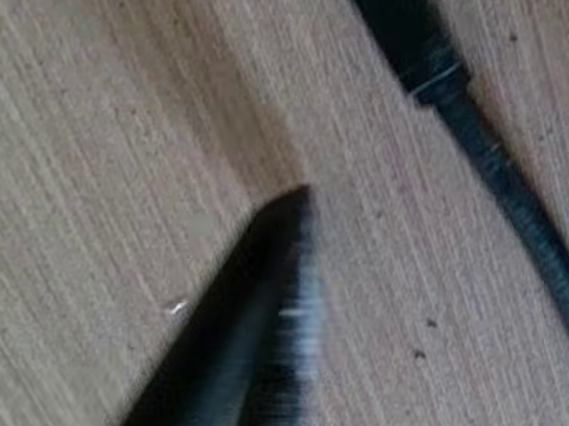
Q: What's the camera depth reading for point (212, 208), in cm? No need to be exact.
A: About 15cm
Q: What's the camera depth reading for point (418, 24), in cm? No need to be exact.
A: About 12cm
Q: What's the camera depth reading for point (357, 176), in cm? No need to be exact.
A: About 14cm
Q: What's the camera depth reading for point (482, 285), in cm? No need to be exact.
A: About 14cm
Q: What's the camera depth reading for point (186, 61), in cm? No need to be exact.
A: About 14cm
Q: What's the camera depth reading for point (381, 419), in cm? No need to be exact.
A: About 16cm
